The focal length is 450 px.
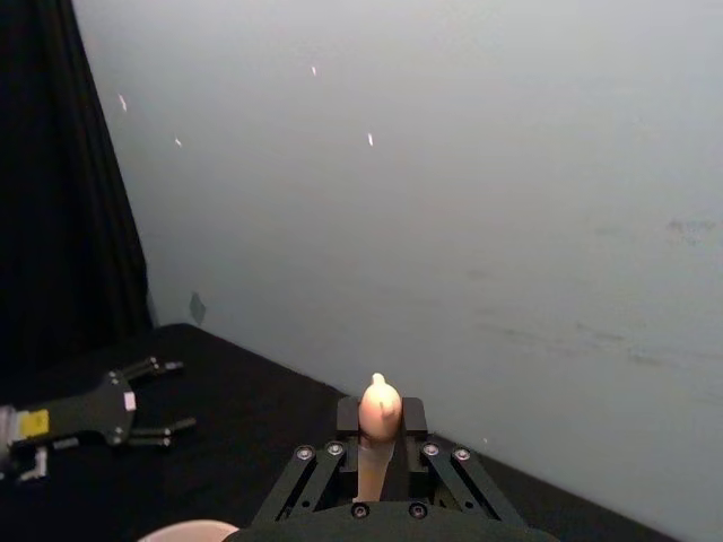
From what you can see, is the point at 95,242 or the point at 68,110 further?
the point at 95,242

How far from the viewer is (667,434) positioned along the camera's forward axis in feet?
1.255

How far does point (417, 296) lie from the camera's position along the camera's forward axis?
0.520 metres

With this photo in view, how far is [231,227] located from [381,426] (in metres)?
0.635

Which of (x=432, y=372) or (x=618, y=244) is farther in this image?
(x=432, y=372)

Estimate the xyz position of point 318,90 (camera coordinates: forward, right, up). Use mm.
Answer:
(528, -49, 215)

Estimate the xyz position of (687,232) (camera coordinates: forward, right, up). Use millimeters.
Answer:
(332, 247, 30)

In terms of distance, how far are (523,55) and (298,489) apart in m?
0.380

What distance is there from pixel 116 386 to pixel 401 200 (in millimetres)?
350

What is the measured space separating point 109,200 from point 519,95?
2.850ft

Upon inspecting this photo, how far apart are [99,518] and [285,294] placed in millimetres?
356

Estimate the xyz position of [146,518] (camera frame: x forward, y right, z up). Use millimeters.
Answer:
(459, -222, -258)

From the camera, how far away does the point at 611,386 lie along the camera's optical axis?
15.83 inches

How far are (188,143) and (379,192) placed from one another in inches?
16.08

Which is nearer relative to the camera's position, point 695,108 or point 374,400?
point 374,400

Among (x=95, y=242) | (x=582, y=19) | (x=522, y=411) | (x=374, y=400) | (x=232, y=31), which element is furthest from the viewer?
(x=95, y=242)

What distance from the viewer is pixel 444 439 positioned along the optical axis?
0.540 metres

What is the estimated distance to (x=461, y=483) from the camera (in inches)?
4.74

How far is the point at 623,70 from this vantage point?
1.079ft

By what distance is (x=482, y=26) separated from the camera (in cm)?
38.5

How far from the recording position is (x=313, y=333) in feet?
2.197

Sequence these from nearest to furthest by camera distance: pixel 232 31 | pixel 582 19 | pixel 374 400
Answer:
pixel 374 400, pixel 582 19, pixel 232 31

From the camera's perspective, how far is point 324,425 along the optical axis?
58.1 centimetres
